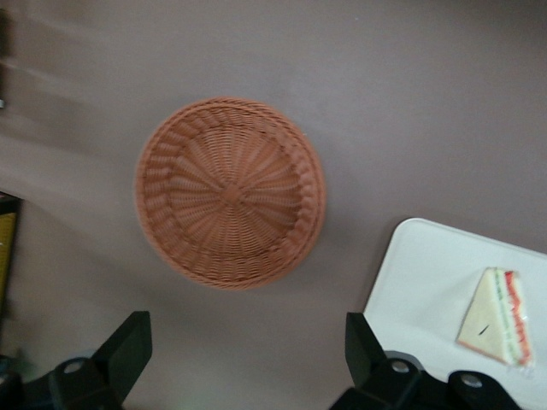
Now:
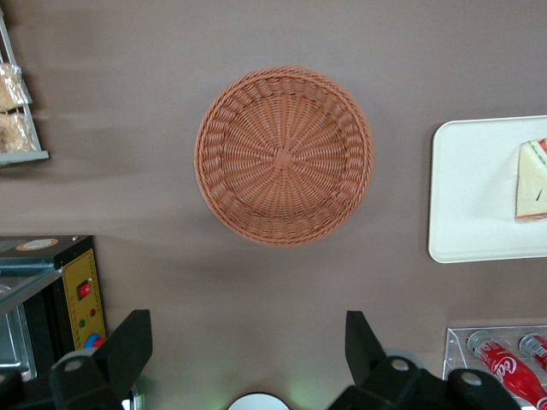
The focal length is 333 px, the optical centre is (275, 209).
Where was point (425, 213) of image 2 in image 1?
[362, 302]
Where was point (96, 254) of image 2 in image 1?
[19, 219]
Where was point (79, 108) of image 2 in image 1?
[48, 69]
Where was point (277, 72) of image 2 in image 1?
[248, 105]
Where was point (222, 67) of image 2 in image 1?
[203, 80]
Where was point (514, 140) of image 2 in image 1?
[480, 261]
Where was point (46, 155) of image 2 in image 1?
[2, 105]
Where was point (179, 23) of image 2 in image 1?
[174, 21]
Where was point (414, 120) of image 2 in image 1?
[382, 203]
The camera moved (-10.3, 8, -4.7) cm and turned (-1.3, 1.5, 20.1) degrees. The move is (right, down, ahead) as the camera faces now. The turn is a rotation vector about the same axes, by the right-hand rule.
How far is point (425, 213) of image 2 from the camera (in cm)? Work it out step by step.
Same point in image 1: (362, 302)
Lens distortion: small
With the camera's turn undone = (362, 302) rotated by (1.3, -1.5, -20.1) degrees = (377, 260)
Shift in x = 377 - 425 = -48 px
Pixels from centre = 377 - 275 = 102 px
Depth = (focal length * move right - pixels from centre * move ahead) / shift = (333 * (-10.3) - 102 * (-4.7)) / (-48) = (-3429.9 - (-479.4)) / (-48) = -2950.5 / (-48) = 61.5 cm
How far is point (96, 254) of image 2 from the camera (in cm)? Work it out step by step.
Same point in image 1: (19, 219)
Lens distortion: small
With the camera's turn undone = (19, 219) rotated by (1.3, -1.5, -20.1) degrees = (24, 302)
Shift in x = 24 - 96 = -72 px
Pixels from centre = 24 - 275 = -251 px
Depth = (focal length * move right - pixels from centre * move ahead) / shift = (333 * (-10.3) - (-251) * (-4.7)) / (-72) = (-3429.9 - 1179.7) / (-72) = -4609.6 / (-72) = 64.0 cm
